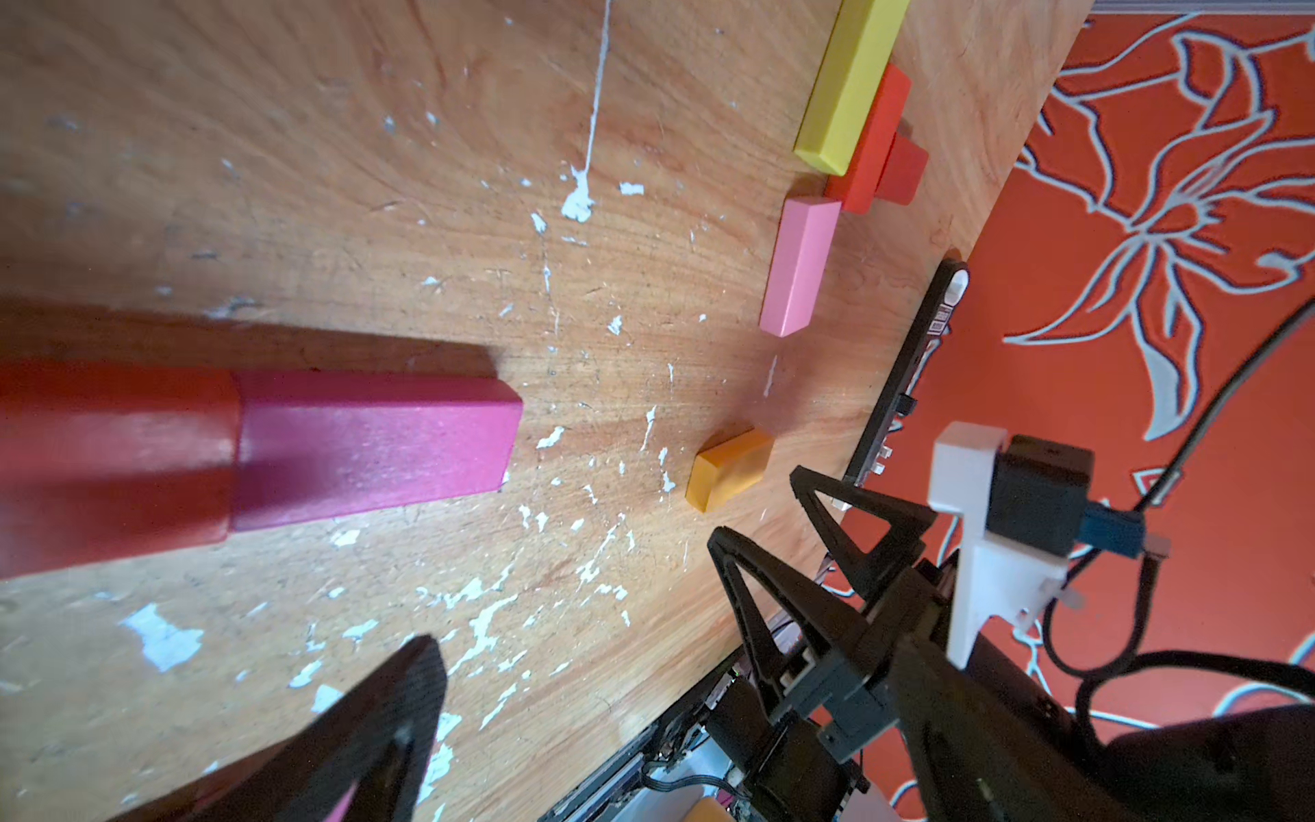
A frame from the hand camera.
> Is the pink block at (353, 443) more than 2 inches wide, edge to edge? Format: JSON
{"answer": false}
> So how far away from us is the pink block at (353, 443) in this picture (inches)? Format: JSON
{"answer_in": 4.0}
